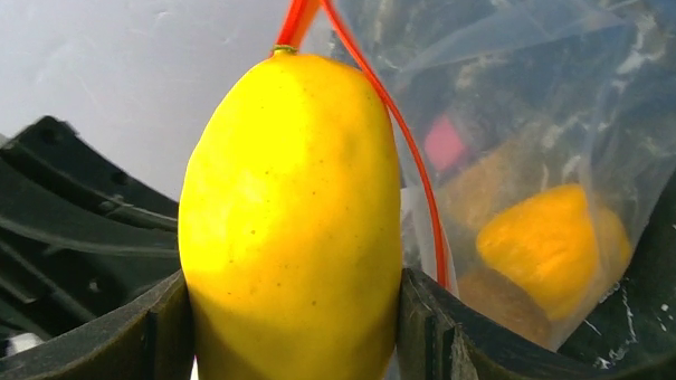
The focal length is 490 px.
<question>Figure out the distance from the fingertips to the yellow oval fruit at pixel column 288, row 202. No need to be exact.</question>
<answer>4 cm</answer>
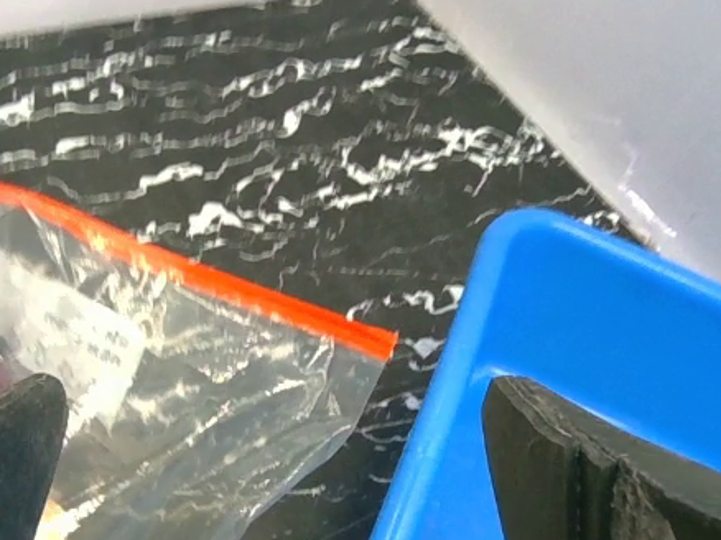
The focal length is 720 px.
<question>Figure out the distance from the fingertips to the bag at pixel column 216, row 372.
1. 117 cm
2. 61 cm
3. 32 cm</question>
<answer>3. 32 cm</answer>
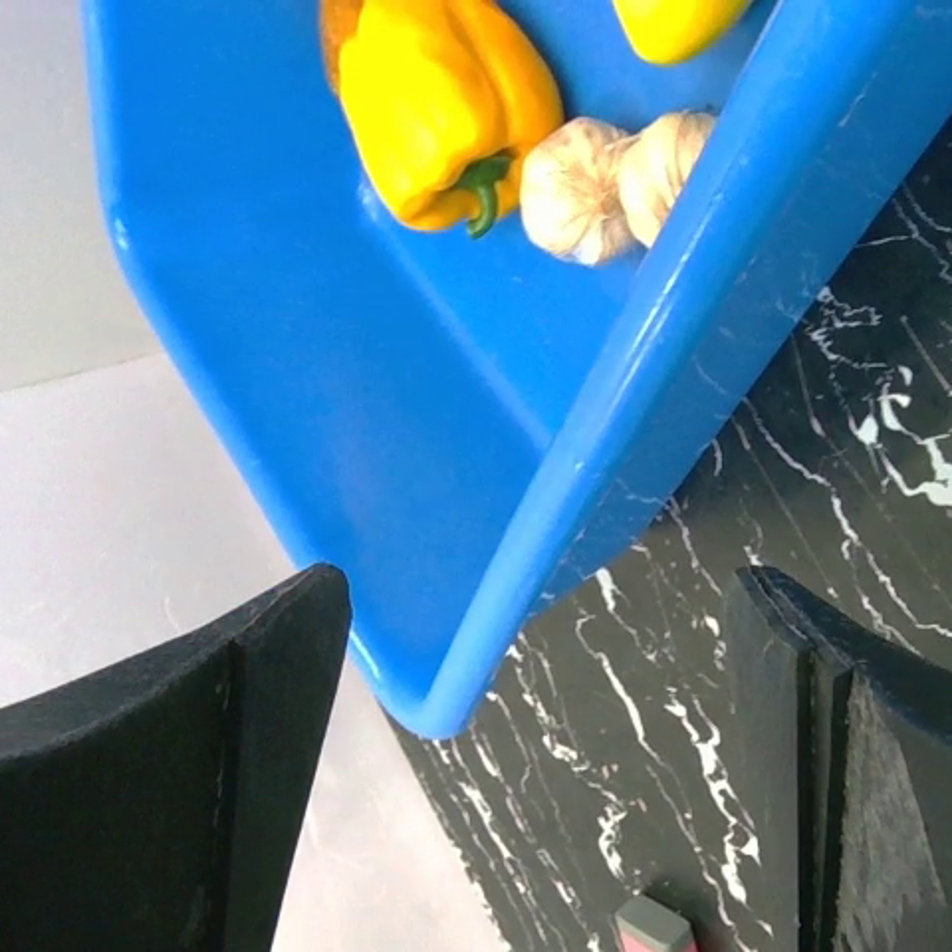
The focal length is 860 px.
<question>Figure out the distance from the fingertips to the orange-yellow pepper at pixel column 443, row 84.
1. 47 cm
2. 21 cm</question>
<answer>2. 21 cm</answer>
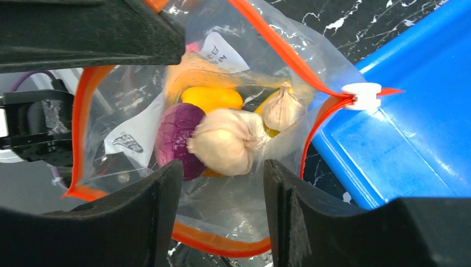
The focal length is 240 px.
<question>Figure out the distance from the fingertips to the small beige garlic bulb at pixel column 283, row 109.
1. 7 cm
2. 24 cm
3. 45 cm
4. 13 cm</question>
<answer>4. 13 cm</answer>
